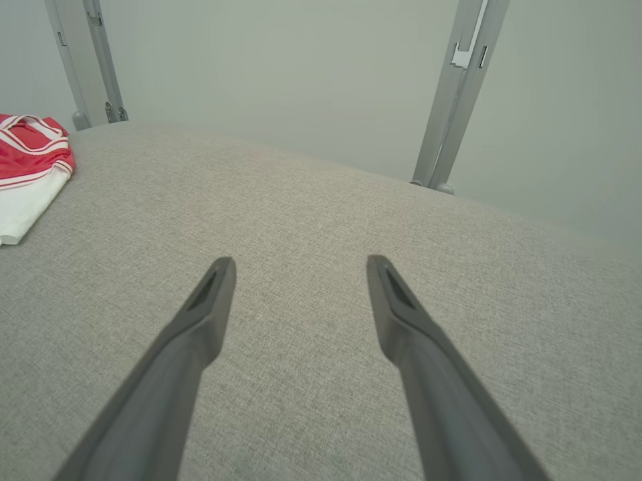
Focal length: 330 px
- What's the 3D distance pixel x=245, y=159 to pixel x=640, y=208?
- roughly 25.7 in
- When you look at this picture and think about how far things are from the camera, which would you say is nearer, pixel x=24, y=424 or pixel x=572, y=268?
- pixel x=24, y=424
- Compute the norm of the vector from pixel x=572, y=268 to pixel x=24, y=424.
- roughly 16.3 in
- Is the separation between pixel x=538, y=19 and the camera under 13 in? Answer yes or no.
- no
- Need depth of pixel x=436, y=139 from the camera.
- roughly 25.5 in
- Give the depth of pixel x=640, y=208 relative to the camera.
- roughly 22.9 in
